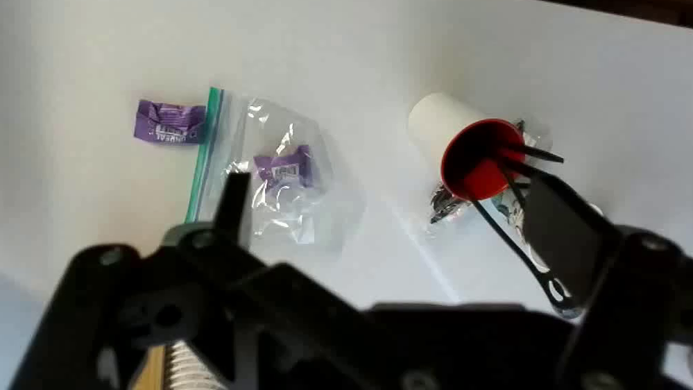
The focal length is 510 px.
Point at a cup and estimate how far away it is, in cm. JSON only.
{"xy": [457, 134], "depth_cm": 47.6}
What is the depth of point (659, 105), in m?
0.632
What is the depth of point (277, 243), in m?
0.622
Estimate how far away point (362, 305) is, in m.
0.689
